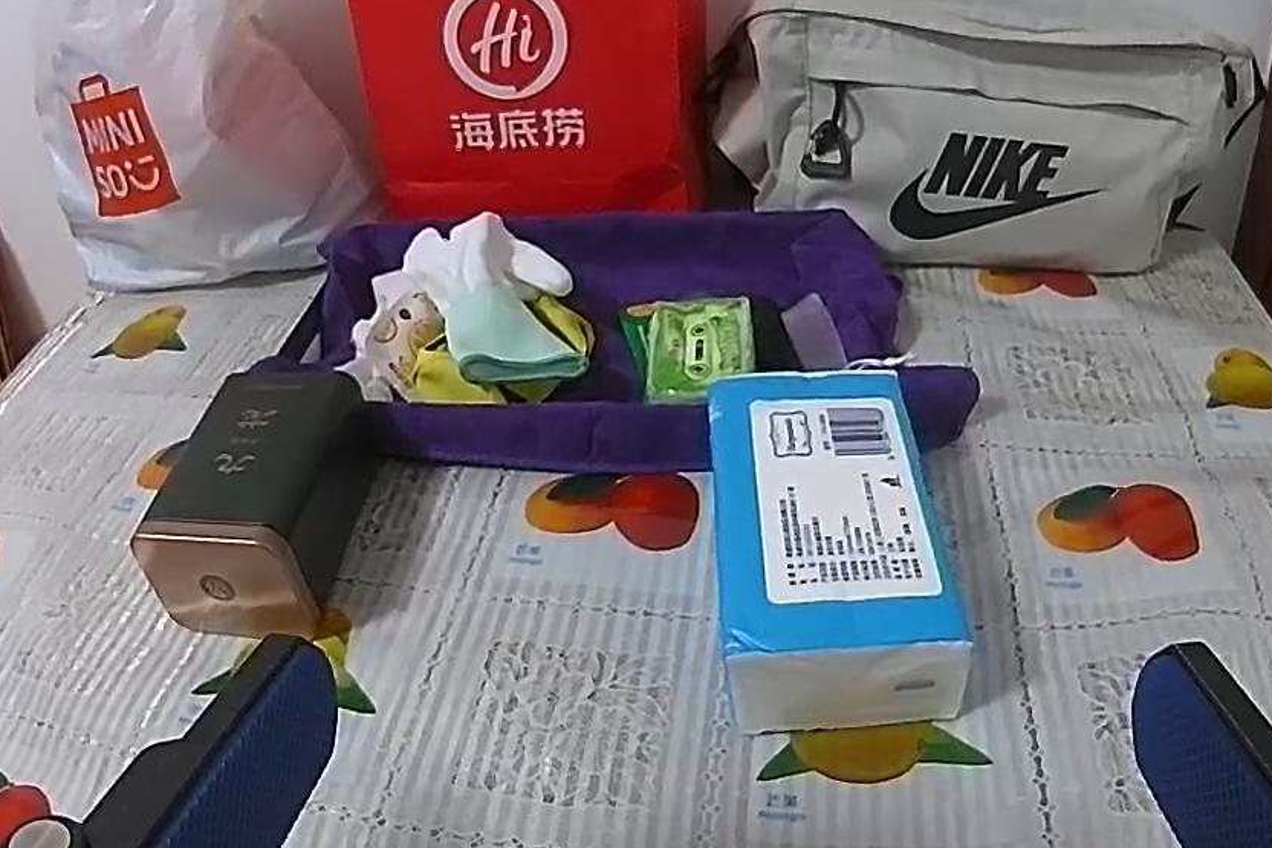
Of the red paper bag seen at (x=526, y=0) and the blue tissue pack, the one farther from the camera is the red paper bag.
Looking through the camera, the white plastic bag seen at (x=194, y=152) is about 53.9 centimetres away.
The true width of the blue tissue pack is 8.7 centimetres.
From the look of it, the grey Nike pouch is 58.1 centimetres from the camera.
